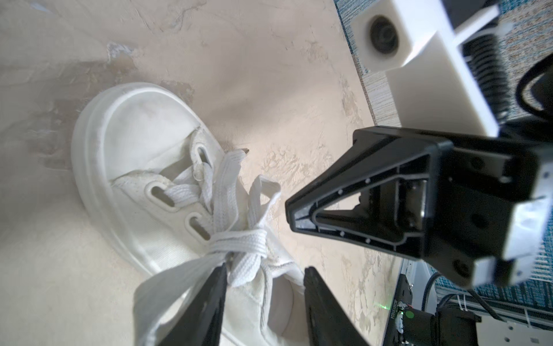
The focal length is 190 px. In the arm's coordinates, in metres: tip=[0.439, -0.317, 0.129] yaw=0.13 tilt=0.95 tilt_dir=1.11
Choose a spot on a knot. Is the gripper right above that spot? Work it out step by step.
Knot: pixel (246, 243)
Where the gripper would land: (241, 272)
Gap right in the image ≈ 0.003 m
Gap up in the image ≈ 0.015 m
Image right, in the arm's axes = (cos(yaw), sin(yaw)) = (cos(0.13), sin(0.13)) = (0.992, 0.130)
Image up, in the arm's axes = (-sin(yaw), cos(yaw)) = (-0.130, 0.992)
Move = gap right · image right + gap up · image up = 0.003 · (0.992, 0.130) + 0.015 · (-0.130, 0.992) = (0.001, 0.015) m
Goal = tip + move = (0.439, -0.317) + (0.001, 0.015) = (0.440, -0.302) m
Length of the move = √(0.001² + 0.015²) = 0.015 m
Lined up (within 0.02 m)? 0.015 < 0.02, so yes
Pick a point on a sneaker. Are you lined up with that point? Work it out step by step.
Sneaker: pixel (170, 204)
Where the gripper would land: (241, 272)
Gap right in the image ≈ -0.033 m
Gap up in the image ≈ 0.037 m
Image right, in the arm's axes = (cos(yaw), sin(yaw)) = (cos(0.13), sin(0.13)) = (0.992, 0.130)
Image up, in the arm's axes = (-sin(yaw), cos(yaw)) = (-0.130, 0.992)
Move = gap right · image right + gap up · image up = -0.033 · (0.992, 0.130) + 0.037 · (-0.130, 0.992) = (-0.038, 0.032) m
Goal = tip + move = (0.439, -0.317) + (-0.038, 0.032) = (0.401, -0.285) m
Length of the move = √((-0.038)² + 0.032²) = 0.050 m
Lined up (within 0.02 m)? 0.050 ≥ 0.02, so no
